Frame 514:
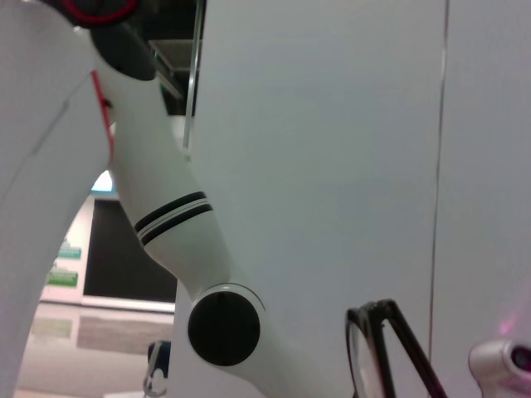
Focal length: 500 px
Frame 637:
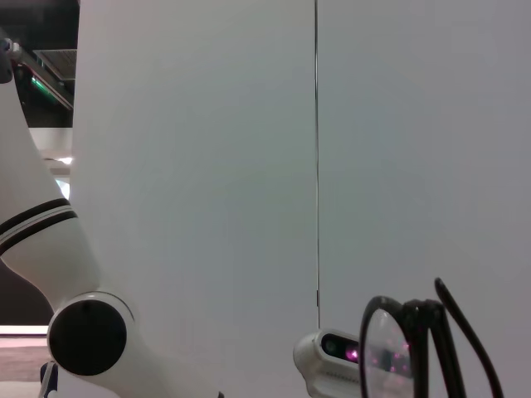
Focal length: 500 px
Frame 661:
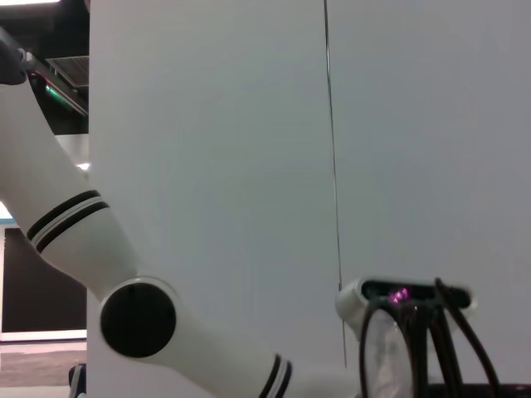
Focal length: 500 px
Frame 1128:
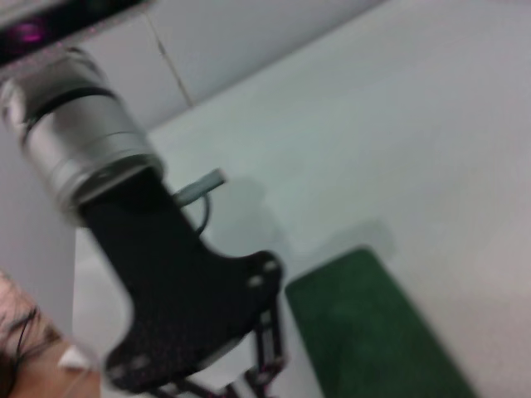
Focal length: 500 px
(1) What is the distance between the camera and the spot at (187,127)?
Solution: about 0.700 meters
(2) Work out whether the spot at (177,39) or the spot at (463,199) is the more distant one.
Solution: the spot at (177,39)
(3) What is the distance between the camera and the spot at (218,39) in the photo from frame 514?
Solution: about 0.800 meters
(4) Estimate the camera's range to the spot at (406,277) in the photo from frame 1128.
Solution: about 0.347 meters
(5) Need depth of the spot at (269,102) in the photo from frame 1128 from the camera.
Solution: about 0.662 meters
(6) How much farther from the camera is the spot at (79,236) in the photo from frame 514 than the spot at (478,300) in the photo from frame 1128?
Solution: 4.610 meters
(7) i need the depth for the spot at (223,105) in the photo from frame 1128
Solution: about 0.715 meters
